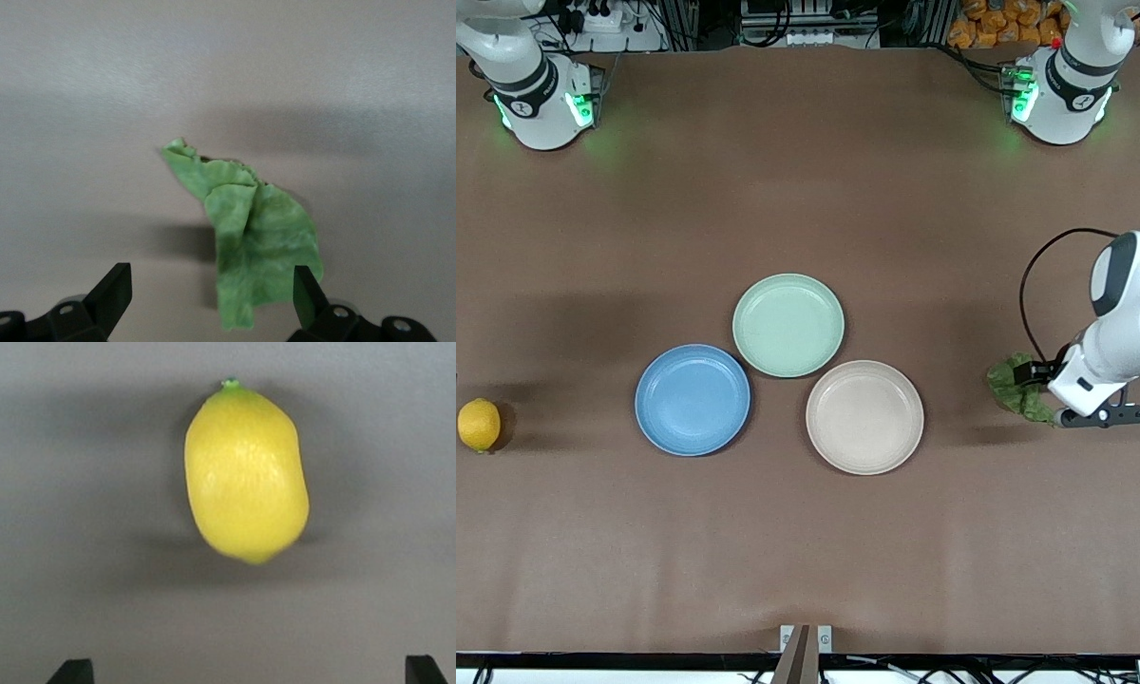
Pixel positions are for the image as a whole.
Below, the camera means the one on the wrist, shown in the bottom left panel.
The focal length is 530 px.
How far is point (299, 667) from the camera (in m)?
0.331
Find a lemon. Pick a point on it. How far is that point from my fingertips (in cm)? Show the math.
Where the fingertips would meet: at (251, 664), depth ≈ 16.4 cm
Lemon: at (247, 476), depth ≈ 24.7 cm
Ahead = object depth - fingertip depth = 24.7 - 16.4 = 8.3 cm
Right of the fingertips ≈ -0.7 cm
Down from the fingertips ≈ -5.8 cm
Distance = √(ahead² + right² + down²) = √(8.3² + (-0.7)² + (-5.8)²) = 10.1 cm
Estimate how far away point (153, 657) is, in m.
0.332
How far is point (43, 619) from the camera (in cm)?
32.7
